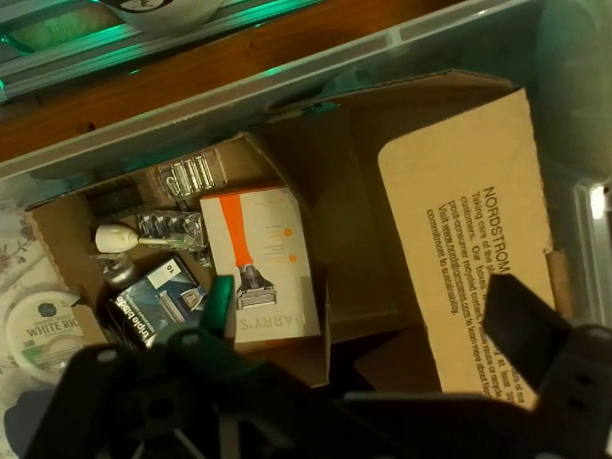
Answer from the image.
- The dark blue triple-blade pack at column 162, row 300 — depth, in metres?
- 0.569 metres
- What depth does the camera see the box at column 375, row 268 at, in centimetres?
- 57.0 centimetres
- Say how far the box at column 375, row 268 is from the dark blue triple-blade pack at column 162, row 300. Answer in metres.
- 0.265 metres
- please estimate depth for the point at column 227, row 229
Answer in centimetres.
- 52.7 centimetres
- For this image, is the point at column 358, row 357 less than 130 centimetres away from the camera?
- yes
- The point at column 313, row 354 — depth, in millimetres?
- 583 millimetres
